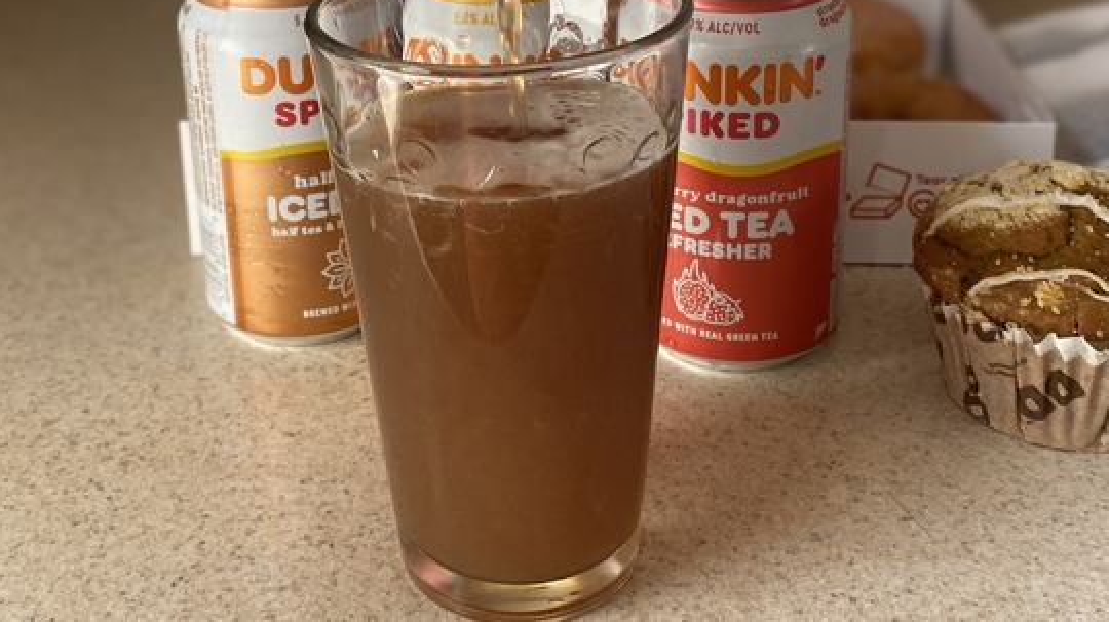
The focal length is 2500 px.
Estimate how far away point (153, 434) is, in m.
0.706
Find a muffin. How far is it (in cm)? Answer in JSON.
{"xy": [1068, 302], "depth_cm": 67.6}
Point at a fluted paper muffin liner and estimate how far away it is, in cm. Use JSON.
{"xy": [1071, 380], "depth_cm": 68.0}
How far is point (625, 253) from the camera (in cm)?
60.0
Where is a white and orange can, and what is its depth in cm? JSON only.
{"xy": [758, 152], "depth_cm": 69.7}
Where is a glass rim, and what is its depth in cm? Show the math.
Position in the image: (500, 70)
Opposite edges: (302, 25), (693, 9)
Size in the image = sqrt((693 - 302)**2 + (25 - 9)**2) = 391 px
True size ~ 9.3 cm
Distance = focal length * true size / size in the image = 2500 * 9.3 / 391 = 59.5 cm
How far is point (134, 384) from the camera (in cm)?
73.2
